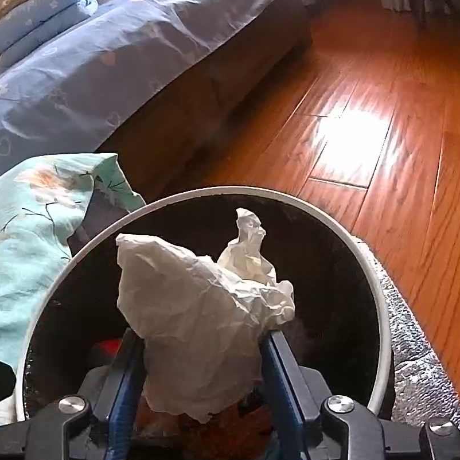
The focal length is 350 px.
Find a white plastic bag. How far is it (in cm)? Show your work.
Position in the image: (199, 312)
Edge pixels: (137, 333), (292, 299)
Size in the image = √((292 − 137)² + (333 − 299)²) = 159 px
True size ≈ 5.3 cm
Distance from the camera = focal length × true size ÷ size in the image = 350 × 5.3 ÷ 159 = 11.7 cm
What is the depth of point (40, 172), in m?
0.34
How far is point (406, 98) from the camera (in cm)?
93.2
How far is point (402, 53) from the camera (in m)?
1.11
